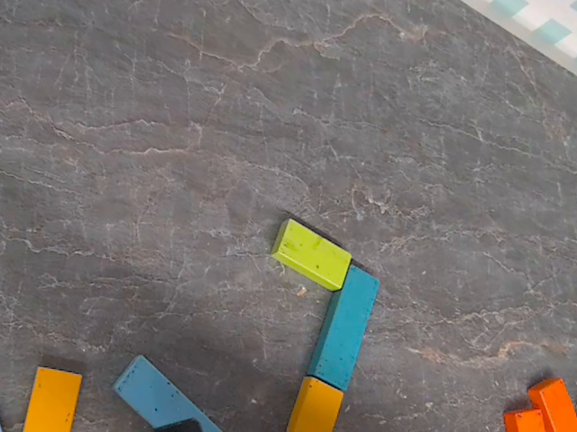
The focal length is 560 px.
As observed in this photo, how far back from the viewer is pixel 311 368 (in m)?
0.431

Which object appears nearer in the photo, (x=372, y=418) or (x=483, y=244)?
(x=372, y=418)

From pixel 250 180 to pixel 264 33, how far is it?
4.97 inches

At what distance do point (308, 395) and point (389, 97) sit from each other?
0.266m

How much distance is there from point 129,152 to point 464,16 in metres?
0.377

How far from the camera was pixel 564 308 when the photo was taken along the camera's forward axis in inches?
22.52

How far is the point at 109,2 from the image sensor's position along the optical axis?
17.12 inches

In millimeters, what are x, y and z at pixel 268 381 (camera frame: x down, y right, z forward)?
(118, -17, 421)

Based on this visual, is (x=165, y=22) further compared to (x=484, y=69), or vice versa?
(x=484, y=69)

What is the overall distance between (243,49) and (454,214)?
235mm

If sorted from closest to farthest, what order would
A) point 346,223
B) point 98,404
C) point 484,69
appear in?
point 98,404
point 346,223
point 484,69

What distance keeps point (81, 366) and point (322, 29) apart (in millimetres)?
344

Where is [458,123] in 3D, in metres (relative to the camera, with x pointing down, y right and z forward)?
(-0.080, 0.154, 0.569)

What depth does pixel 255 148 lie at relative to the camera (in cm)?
46.4

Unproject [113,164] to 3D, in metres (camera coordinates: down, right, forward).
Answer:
(-0.036, -0.132, 0.405)

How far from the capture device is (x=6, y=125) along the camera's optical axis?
376 millimetres

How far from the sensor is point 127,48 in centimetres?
43.2

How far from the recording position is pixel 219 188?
1.445 ft

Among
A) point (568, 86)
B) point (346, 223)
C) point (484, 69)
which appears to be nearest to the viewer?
point (346, 223)

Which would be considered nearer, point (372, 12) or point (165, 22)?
point (165, 22)

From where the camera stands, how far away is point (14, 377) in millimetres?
340

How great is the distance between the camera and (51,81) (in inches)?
15.67

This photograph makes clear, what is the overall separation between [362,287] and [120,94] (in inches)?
9.35
